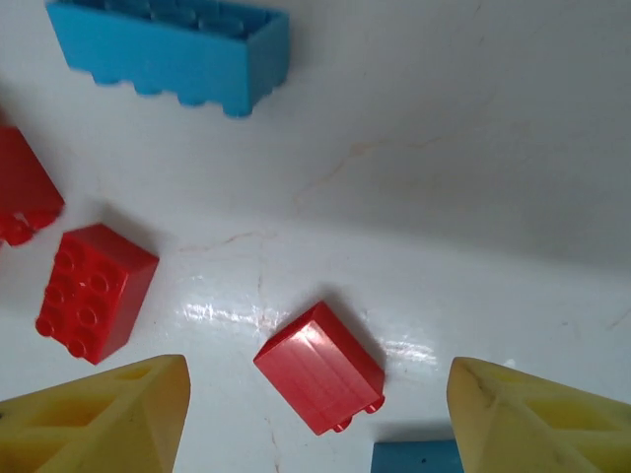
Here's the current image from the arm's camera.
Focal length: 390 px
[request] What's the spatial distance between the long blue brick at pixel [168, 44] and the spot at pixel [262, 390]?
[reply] About 133 mm
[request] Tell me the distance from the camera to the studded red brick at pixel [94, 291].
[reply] About 148 mm
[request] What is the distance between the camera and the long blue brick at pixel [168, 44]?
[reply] About 105 mm
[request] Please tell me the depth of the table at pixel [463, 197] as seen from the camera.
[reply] About 128 mm
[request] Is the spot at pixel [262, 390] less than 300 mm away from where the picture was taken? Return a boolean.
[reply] True
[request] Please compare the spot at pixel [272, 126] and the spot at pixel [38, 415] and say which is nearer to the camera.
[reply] The spot at pixel [38, 415]
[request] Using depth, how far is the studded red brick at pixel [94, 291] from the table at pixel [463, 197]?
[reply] About 140 mm
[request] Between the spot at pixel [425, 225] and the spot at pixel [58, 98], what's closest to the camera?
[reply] The spot at pixel [425, 225]
